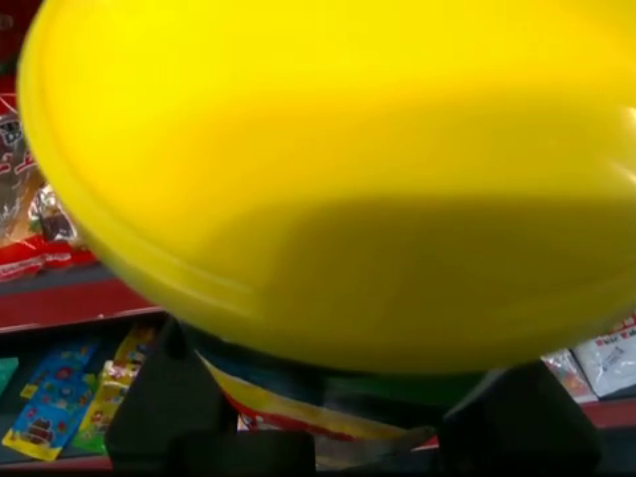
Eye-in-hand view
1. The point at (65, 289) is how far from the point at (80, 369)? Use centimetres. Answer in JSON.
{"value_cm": 48.2}
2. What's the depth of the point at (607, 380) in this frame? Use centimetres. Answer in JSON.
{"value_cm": 67.9}
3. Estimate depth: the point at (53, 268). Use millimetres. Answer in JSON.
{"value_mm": 452}
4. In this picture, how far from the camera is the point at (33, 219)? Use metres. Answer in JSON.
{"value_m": 0.447}
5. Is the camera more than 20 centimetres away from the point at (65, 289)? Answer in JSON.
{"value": true}
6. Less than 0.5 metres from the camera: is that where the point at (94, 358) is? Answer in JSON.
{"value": false}
